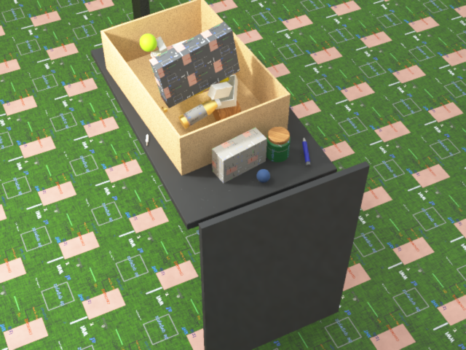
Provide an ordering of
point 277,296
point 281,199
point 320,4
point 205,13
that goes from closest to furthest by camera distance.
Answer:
point 281,199 < point 277,296 < point 205,13 < point 320,4

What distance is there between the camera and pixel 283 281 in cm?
248.3

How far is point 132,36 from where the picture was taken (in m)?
2.679

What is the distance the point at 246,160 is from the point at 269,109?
0.182 metres

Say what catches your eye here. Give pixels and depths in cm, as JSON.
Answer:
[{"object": "ball", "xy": [263, 176], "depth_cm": 233.8}]

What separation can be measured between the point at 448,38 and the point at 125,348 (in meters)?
2.380

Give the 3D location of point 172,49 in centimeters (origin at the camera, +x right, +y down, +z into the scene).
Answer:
(-19.0, -39.2, 232.5)

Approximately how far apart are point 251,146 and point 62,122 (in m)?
1.473

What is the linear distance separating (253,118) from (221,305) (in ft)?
2.007

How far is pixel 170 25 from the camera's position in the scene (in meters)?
2.738

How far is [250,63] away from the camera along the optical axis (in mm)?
2553

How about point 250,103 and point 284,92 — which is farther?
point 250,103

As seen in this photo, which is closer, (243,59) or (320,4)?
(243,59)

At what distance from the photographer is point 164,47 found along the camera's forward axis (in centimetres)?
264.2

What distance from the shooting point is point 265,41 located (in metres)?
3.917

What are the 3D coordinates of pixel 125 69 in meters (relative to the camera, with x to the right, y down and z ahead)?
(-0.361, -0.353, 2.503)

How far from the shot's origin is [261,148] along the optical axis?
7.757 ft

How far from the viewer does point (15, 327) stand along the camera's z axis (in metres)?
2.788
